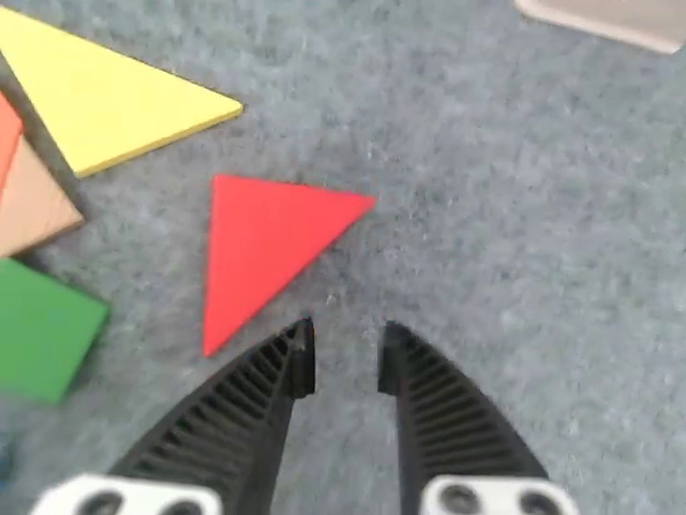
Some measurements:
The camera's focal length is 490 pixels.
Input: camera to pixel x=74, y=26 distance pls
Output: Its depth is about 7.1 in.
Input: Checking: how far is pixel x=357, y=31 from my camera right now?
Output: Estimated at 8.8 in.
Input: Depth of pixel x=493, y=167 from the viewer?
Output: 9.4 in or so.
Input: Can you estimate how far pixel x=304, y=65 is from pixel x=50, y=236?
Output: That's roughly 4.8 in.
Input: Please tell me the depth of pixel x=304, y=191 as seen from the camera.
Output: 7.6 in, roughly.
